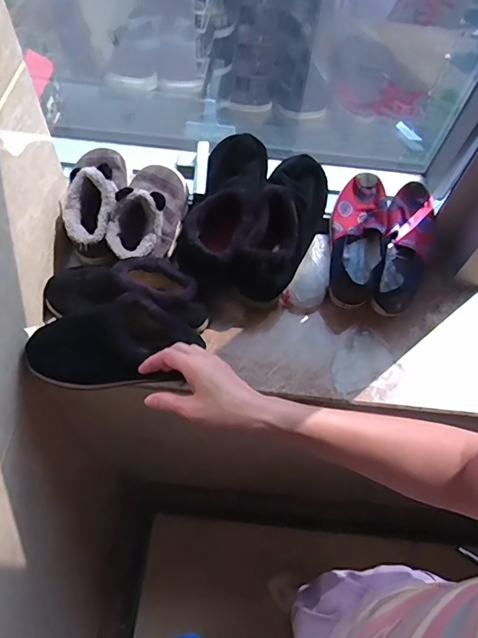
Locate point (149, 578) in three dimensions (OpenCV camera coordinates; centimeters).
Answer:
(-24.7, 71.9, 126.8)

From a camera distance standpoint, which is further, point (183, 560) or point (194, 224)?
point (183, 560)

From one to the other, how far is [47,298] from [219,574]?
1009 millimetres

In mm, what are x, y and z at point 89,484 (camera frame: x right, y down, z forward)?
(-407, 449, 1244)

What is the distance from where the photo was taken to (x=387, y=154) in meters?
0.855

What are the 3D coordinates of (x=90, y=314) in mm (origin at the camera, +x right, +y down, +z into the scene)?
(-202, -6, 625)

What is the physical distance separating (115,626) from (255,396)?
3.586 feet

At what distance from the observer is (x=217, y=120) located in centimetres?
83.8

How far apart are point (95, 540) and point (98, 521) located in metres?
0.048

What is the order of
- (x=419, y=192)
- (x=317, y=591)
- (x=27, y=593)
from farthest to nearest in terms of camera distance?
(x=27, y=593), (x=419, y=192), (x=317, y=591)

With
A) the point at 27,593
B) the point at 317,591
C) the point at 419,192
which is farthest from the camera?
the point at 27,593

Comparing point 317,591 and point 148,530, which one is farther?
point 148,530

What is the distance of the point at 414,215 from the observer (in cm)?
74.9

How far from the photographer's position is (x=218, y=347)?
2.261 ft

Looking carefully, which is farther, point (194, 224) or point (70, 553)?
point (70, 553)

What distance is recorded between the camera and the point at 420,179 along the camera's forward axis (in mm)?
814

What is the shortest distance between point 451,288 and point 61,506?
109.5 cm

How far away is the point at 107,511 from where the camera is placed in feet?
4.128

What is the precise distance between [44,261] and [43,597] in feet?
3.192

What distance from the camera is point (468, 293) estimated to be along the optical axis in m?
0.767

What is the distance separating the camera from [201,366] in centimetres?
48.2

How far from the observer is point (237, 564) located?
132.3cm

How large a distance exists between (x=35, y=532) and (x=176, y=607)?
432 mm
